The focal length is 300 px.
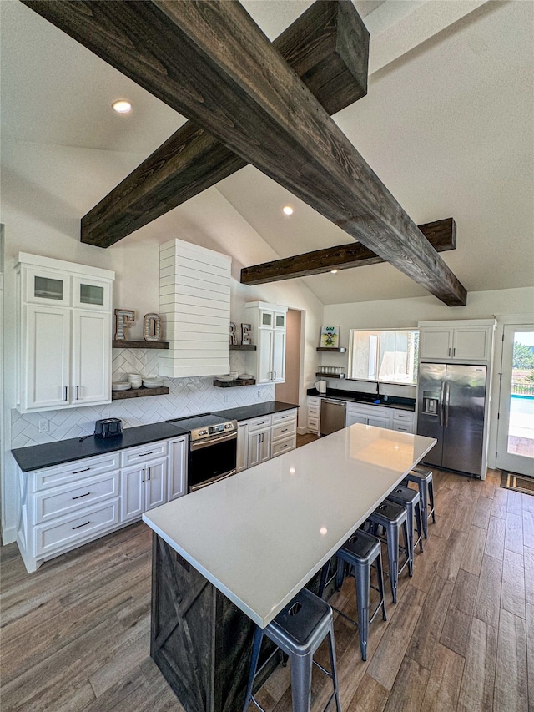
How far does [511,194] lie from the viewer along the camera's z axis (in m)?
2.89

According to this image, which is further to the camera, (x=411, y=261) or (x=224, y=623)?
(x=411, y=261)

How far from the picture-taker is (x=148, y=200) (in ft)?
6.82

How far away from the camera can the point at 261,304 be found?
449 cm

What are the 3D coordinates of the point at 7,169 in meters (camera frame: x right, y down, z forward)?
(-2.15, -1.54, 2.47)

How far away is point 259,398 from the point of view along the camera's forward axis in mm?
4938

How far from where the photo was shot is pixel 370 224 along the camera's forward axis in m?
1.92

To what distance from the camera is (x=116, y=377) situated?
3.21 m

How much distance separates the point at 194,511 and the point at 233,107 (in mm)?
1857

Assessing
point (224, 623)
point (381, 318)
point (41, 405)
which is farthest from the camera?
point (381, 318)

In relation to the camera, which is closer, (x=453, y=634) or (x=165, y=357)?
(x=453, y=634)

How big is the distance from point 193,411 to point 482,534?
3.43 meters

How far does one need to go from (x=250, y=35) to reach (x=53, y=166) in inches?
107

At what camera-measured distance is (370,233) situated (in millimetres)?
2033

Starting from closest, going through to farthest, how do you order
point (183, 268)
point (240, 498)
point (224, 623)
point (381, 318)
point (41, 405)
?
1. point (224, 623)
2. point (240, 498)
3. point (41, 405)
4. point (183, 268)
5. point (381, 318)

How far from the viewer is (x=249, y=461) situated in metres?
4.05

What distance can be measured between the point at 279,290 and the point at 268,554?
4483 mm

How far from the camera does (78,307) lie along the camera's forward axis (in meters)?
2.66

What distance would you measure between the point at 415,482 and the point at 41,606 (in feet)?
10.3

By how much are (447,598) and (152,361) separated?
11.3 feet

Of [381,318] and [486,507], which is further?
[381,318]

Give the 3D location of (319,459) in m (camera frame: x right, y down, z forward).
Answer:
(0.44, 0.86, 2.48)

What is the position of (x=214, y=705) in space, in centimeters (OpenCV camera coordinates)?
(-23, 153, 130)
